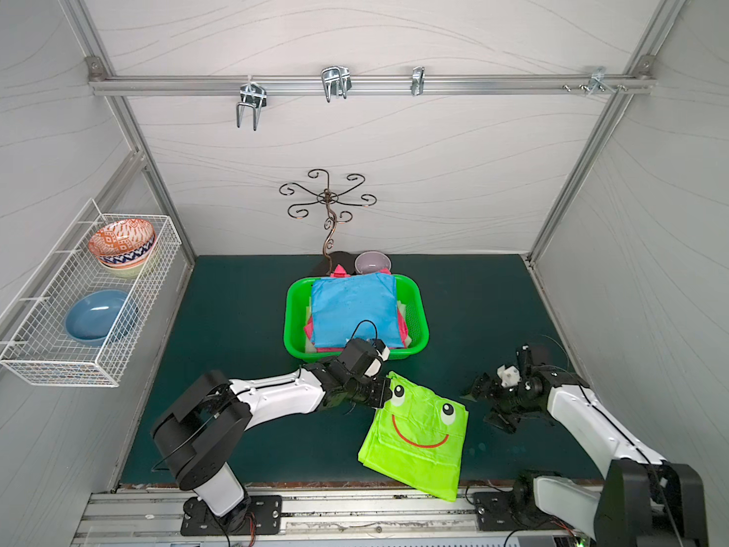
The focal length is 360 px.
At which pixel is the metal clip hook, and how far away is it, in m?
(336, 79), 0.774 m
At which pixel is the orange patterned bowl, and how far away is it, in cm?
(119, 243), 74.7 cm
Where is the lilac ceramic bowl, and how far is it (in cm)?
(365, 262), 115.7 cm
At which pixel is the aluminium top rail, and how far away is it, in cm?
(593, 82), 78.4 cm
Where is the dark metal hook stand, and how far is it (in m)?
(299, 210), 0.873 m
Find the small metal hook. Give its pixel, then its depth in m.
(418, 83), 0.793 m
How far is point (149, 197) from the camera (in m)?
1.024
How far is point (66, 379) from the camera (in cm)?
59.7
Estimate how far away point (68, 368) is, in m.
0.563
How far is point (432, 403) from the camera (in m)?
0.879
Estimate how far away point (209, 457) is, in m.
0.442
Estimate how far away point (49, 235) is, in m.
0.673
